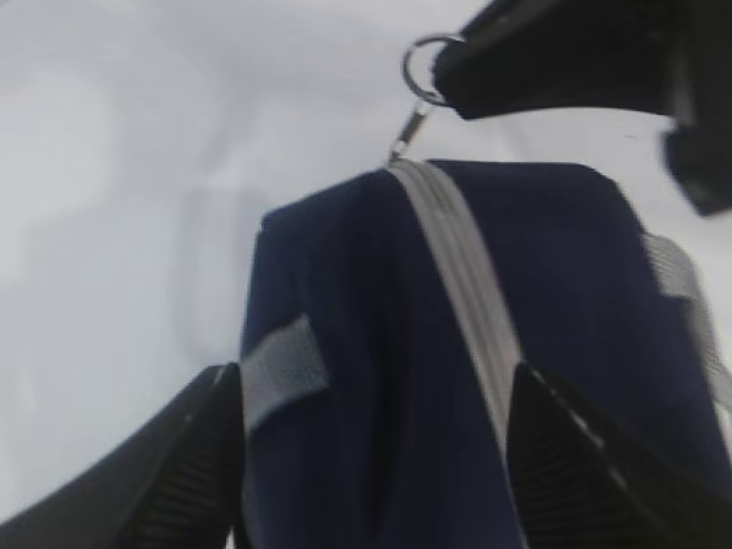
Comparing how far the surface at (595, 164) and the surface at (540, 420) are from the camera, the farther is the surface at (595, 164).
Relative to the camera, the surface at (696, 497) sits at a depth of 8 cm.
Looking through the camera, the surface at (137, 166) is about 42 cm away.
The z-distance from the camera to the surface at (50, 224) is 41 cm.
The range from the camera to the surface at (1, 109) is 43 cm.
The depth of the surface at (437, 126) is 44 cm.
